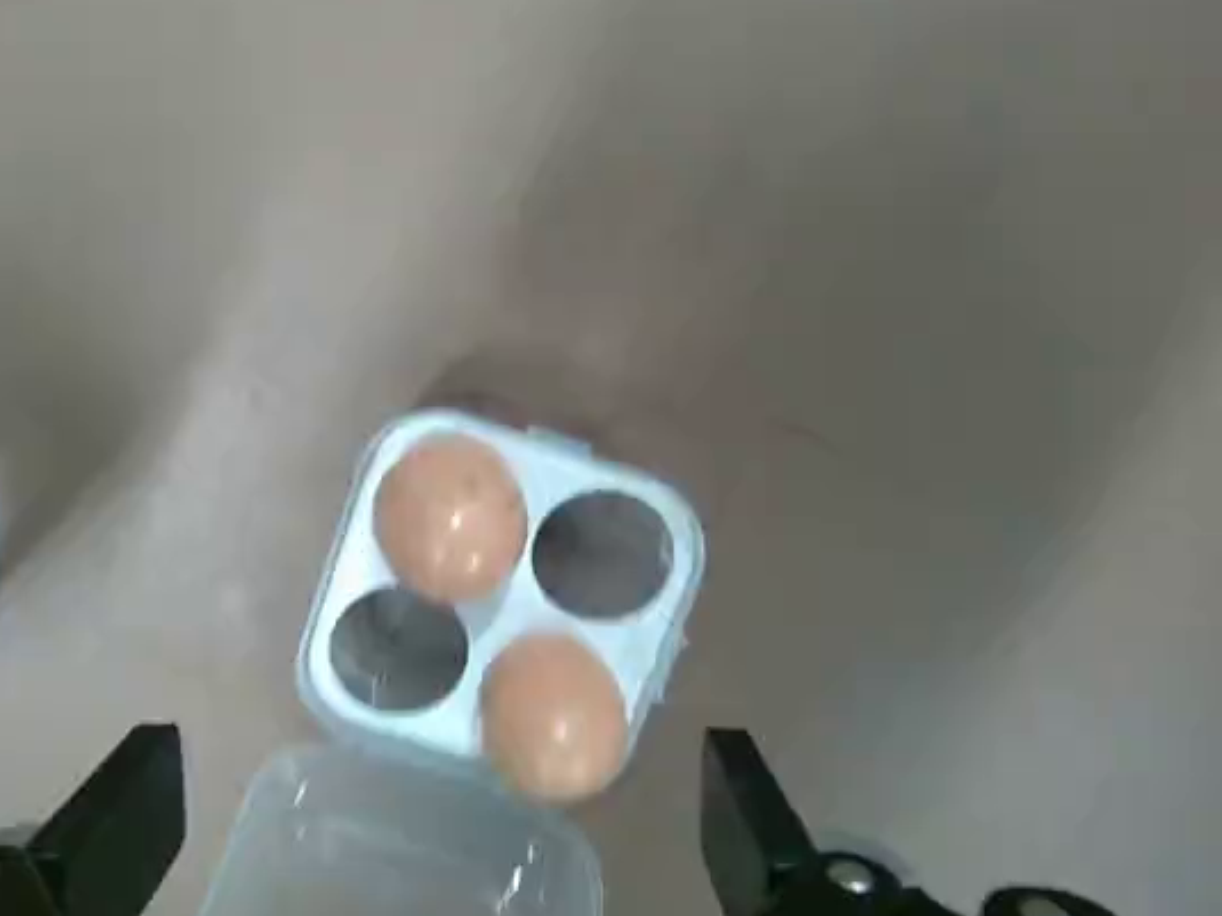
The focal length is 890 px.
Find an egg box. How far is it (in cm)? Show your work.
Position in the image: (391, 661)
Edge pixels: (330, 553), (678, 648)
Span in pixels = √((678 − 330)² + (648 − 553)²) = 361 px
Physical span ≈ 10.7 cm
Distance from the camera = focal length × physical span / span in pixels = 890 × 10.7 / 361 = 26.4 cm
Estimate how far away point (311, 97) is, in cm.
26.2
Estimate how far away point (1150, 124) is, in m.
0.270
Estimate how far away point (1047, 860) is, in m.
0.314
